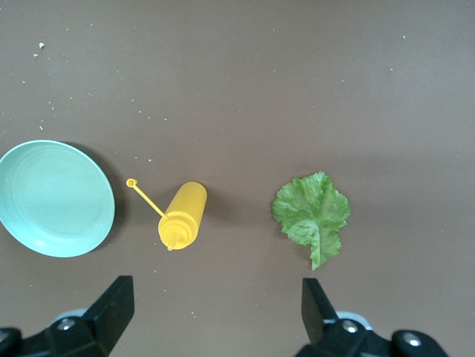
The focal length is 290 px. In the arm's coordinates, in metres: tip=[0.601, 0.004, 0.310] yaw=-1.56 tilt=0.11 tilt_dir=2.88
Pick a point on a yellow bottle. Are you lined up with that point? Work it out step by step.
Yellow bottle: pixel (179, 224)
Spot straight below the gripper: (236, 174)
Gap right in the image ≈ -0.062 m
Gap up in the image ≈ -0.028 m
Image right, in the arm's axes = (cos(yaw), sin(yaw)) = (cos(-1.56), sin(-1.56)) = (0.011, -1.000)
Image up, in the arm's axes = (-sin(yaw), cos(yaw)) = (1.000, 0.011)
Move = gap right × image right + gap up × image up = -0.062 × (0.011, -1.000) + (-0.028) × (1.000, 0.011) = (-0.029, 0.062) m
New position = tip + move = (0.601, 0.004) + (-0.029, 0.062) = (0.572, 0.066) m
Length of the move = √((-0.029)² + 0.062²) = 0.068 m
Lined up (within 0.02 m)? 0.068 ≥ 0.02, so no
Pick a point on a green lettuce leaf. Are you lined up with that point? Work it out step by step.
Green lettuce leaf: pixel (309, 207)
Spot straight below the gripper: (236, 174)
Gap right in the image ≈ 0.118 m
Gap up in the image ≈ -0.056 m
Image right, in the arm's axes = (cos(yaw), sin(yaw)) = (cos(-1.56), sin(-1.56)) = (0.011, -1.000)
Image up, in the arm's axes = (-sin(yaw), cos(yaw)) = (1.000, 0.011)
Move = gap right × image right + gap up × image up = 0.118 × (0.011, -1.000) + (-0.056) × (1.000, 0.011) = (-0.055, -0.119) m
New position = tip + move = (0.601, 0.004) + (-0.055, -0.119) = (0.546, -0.115) m
Length of the move = √((-0.055)² + (-0.119)²) = 0.131 m
Lined up (within 0.02 m)? 0.131 ≥ 0.02, so no
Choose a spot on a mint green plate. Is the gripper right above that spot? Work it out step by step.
Mint green plate: pixel (58, 207)
Spot straight below the gripper: (236, 174)
Gap right in the image ≈ -0.305 m
Gap up in the image ≈ -0.055 m
Image right, in the arm's axes = (cos(yaw), sin(yaw)) = (cos(-1.56), sin(-1.56)) = (0.011, -1.000)
Image up, in the arm's axes = (-sin(yaw), cos(yaw)) = (1.000, 0.011)
Move = gap right × image right + gap up × image up = -0.305 × (0.011, -1.000) + (-0.055) × (1.000, 0.011) = (-0.058, 0.304) m
New position = tip + move = (0.601, 0.004) + (-0.058, 0.304) = (0.543, 0.308) m
Length of the move = √((-0.058)² + 0.304²) = 0.309 m
Lined up (within 0.02 m)? 0.309 ≥ 0.02, so no
